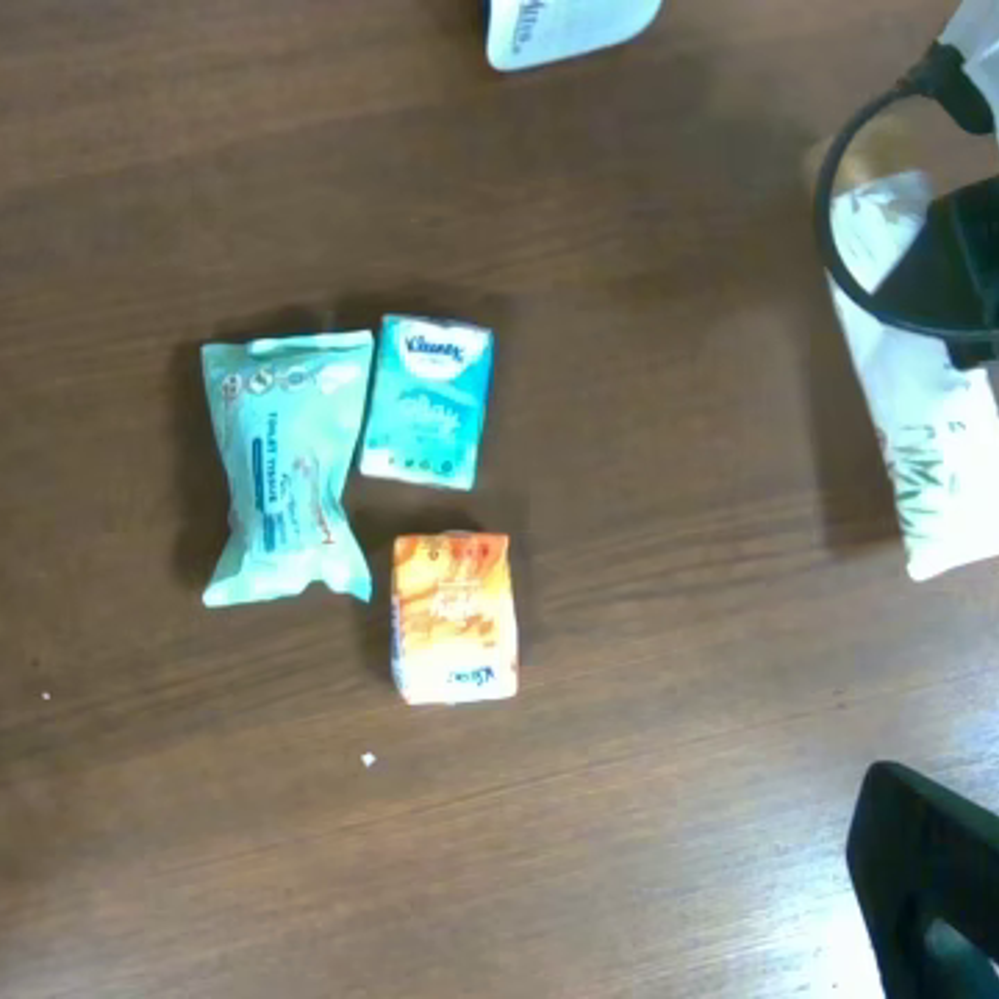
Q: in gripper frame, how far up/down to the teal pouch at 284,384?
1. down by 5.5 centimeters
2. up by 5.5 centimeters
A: 1.
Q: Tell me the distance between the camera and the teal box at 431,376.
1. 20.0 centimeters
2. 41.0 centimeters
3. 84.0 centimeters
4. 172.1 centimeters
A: 2.
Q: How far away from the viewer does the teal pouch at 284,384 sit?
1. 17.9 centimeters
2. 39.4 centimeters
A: 2.
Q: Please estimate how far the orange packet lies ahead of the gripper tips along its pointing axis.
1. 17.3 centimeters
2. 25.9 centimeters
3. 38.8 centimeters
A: 2.
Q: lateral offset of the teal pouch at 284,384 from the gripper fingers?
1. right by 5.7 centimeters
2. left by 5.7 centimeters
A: 2.
